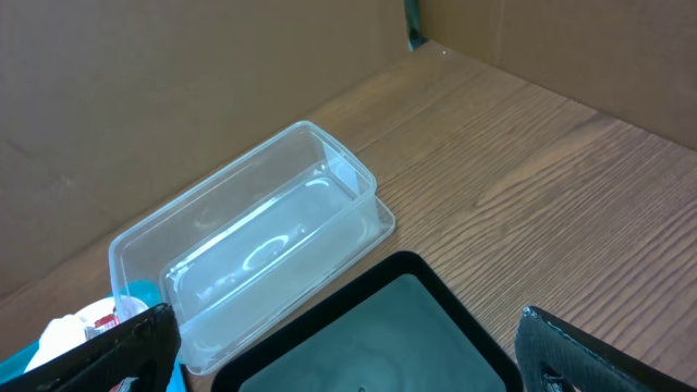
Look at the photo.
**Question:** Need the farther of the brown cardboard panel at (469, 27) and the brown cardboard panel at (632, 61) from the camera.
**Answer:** It would be the brown cardboard panel at (469, 27).

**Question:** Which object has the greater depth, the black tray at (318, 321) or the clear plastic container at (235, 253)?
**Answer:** My answer is the clear plastic container.

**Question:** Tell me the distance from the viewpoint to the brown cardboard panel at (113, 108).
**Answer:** Around 52.5 cm.

